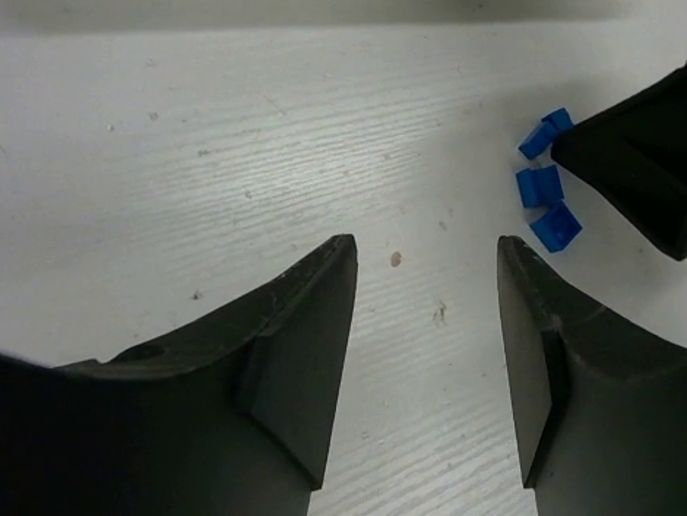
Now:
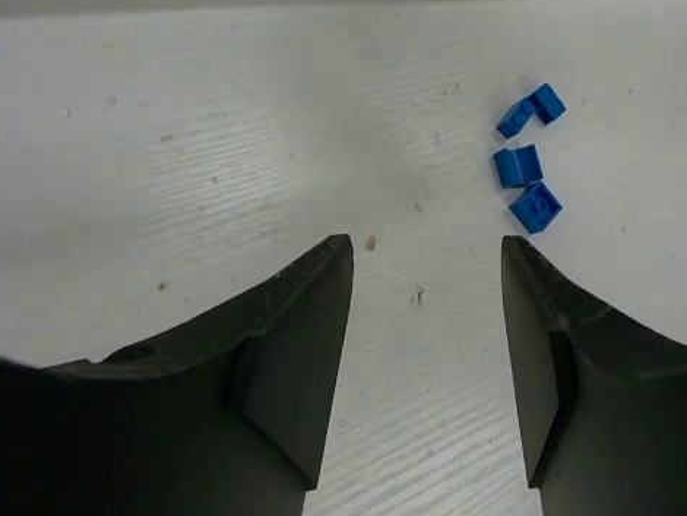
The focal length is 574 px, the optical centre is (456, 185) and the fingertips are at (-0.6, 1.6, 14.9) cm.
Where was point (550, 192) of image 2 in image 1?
[570, 212]
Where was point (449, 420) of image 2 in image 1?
[468, 434]
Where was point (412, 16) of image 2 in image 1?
[439, 38]
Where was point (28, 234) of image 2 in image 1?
[73, 243]
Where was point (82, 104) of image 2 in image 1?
[126, 119]
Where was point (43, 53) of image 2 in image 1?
[90, 69]
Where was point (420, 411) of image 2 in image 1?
[441, 425]
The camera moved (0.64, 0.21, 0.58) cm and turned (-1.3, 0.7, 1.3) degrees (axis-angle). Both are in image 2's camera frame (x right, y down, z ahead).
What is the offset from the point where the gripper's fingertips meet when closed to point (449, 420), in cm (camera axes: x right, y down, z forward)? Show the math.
Match in image 1: (468, 434)
Lens distortion: small
With the camera's turn undone = (468, 434) rotated by (1.3, -0.7, -1.3) degrees = (466, 418)
Parallax in x = 466 - 449 = 17 px
Pixels from centre = 466 - 456 = 10 px
Depth = (focal length * move right - pixels from centre * move ahead) / parallax = (574 * 0.64 - 10 * 0.58) / 17 = (367.36 - 5.8) / 17 = 361.56 / 17 = 21.3 cm
Right of the camera = (x - centre x) * depth / focal length = (449 - 456) * 21.3 / 574 = -0.3 cm
Down from the camera = (y - centre y) * depth / focal length = (420 - 185) * 21.3 / 574 = 8.7 cm
From the fingertips = (right, down, depth) - fingertips = (-0.3, 8.7, 21.3) - (-0.6, 1.6, 14.9) = (0.3, 7.1, 6.4) cm
Would closing now pinch that exact spot? no
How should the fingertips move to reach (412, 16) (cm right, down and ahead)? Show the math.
Match in image 1: (439, 38)
Lens distortion: small
With the camera's turn undone = (439, 38) rotated by (1.3, -0.7, -1.3) degrees = (428, 24)
Parallax in x = 428 - 412 = 16 px
Pixels from centre = 428 - 456 = -28 px
Depth = (focal length * move right - pixels from centre * move ahead) / parallax = (574 * 0.64 - (-28) * 0.58) / 16 = (367.36 - (-16.24)) / 16 = 383.6 / 16 = 24.0 cm
Right of the camera = (x - centre x) * depth / focal length = (412 - 456) * 24.0 / 574 = -1.8 cm
Down from the camera = (y - centre y) * depth / focal length = (16 - 185) * 24.0 / 574 = -7.1 cm
From the fingertips = (right, down, depth) - fingertips = (-1.8, -7.1, 24.0) - (-0.6, 1.6, 14.9) = (-1.2, -8.7, 9.1) cm
Would closing now pinch that exact spot? no
